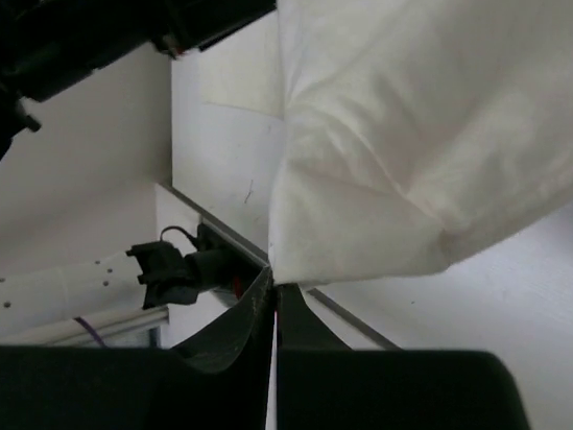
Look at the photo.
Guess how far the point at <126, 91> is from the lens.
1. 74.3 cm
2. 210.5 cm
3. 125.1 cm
1. 74.3 cm
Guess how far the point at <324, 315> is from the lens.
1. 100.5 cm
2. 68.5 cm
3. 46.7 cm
3. 46.7 cm
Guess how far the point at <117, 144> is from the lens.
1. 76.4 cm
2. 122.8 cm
1. 76.4 cm
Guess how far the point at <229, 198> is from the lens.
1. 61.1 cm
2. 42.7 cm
1. 61.1 cm
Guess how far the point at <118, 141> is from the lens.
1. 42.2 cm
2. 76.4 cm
2. 76.4 cm
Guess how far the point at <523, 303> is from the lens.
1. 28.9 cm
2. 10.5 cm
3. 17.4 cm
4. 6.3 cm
1. 28.9 cm
